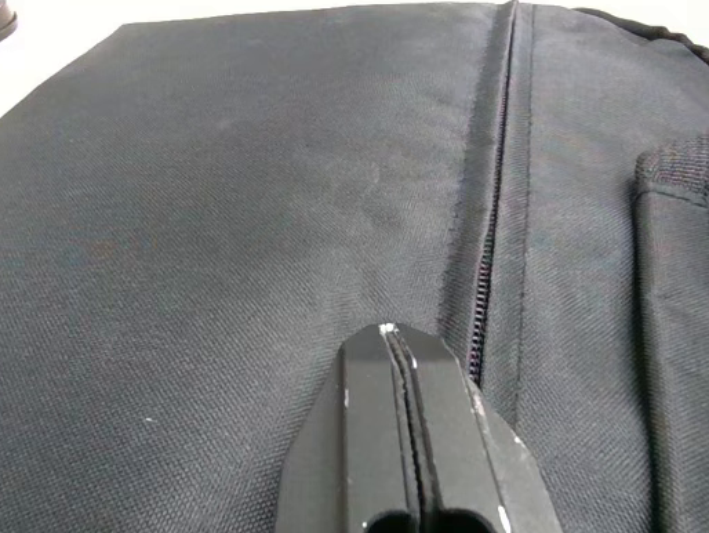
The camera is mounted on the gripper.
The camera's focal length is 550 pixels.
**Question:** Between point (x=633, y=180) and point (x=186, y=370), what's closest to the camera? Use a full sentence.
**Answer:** In this photo, of point (x=633, y=180) and point (x=186, y=370), the one closer to the camera is point (x=186, y=370).

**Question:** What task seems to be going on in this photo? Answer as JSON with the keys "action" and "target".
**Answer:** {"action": "reaching with a gripper", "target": "dark fabric item"}

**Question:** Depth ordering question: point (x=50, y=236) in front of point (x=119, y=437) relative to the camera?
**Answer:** no

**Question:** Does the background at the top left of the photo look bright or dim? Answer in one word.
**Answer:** Bright

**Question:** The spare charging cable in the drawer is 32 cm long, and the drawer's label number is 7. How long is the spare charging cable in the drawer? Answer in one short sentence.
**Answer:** The spare charging cable is 32 cm long.

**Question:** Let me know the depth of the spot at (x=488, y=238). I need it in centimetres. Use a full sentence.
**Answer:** The spot at (x=488, y=238) has a depth from the camera of 12 centimetres.

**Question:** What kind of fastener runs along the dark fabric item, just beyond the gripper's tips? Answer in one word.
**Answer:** Zipper

